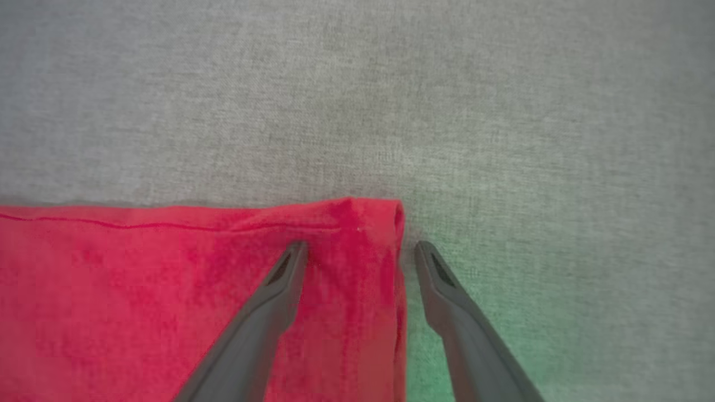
Length of the straight line joining the point at (589,125) and the point at (542,142)? Give it in centimetres.
The distance is about 2.3 cm.
What's the z-distance of the point at (138,106) from the camera? Give it in centimetres.
12.6 cm from the camera.
So how far away from us is the point at (411,61) in this picture? Give it in centimetres.
The depth is 12.5 cm.
Please tell me the depth of the point at (476,234) as seen from the camera. Give it in centimetres.
The camera is 11.5 cm from the point at (476,234).
What's the depth to the point at (542,142)? Give it in centimetres.
The depth is 11.8 cm.
